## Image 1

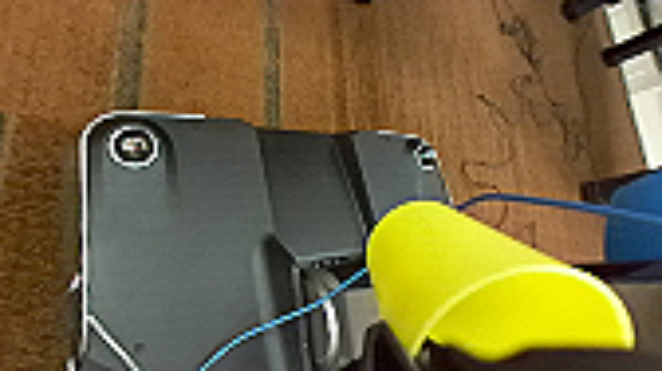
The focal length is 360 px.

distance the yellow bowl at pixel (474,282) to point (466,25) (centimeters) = 171.5
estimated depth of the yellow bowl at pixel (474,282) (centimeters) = 12.8
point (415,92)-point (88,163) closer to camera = point (88,163)
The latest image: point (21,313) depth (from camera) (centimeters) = 54.8
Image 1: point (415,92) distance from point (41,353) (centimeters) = 117.8
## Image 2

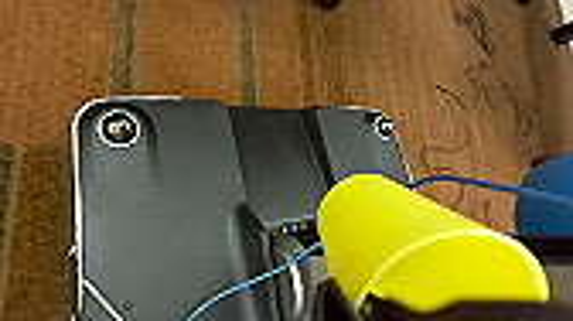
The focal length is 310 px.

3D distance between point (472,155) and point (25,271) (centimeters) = 161.2
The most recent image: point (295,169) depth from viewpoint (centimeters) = 58.0
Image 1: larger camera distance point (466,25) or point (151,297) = point (466,25)
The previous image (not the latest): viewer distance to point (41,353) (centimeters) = 55.0
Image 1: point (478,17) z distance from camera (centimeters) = 165.4
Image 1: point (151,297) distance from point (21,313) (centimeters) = 31.6
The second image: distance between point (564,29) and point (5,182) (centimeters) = 335.5
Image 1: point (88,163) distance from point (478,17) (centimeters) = 174.2
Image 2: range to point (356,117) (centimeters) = 69.2
